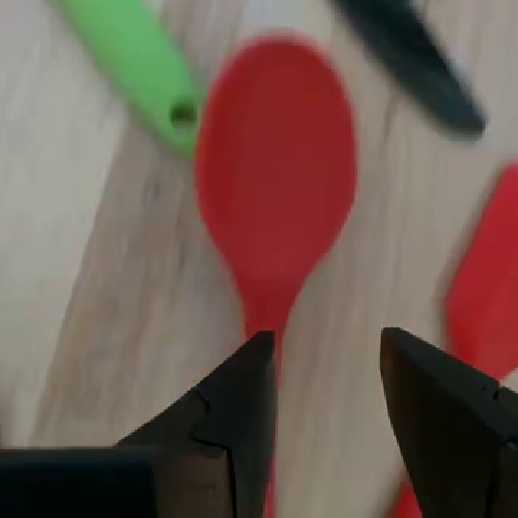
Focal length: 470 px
In the camera's view, shifting the gripper which way, left or right, would narrow the sideways gap to the green handle?
=> left
From the camera's view, does the green handle add to the count of things on the gripper's right side?
=> no
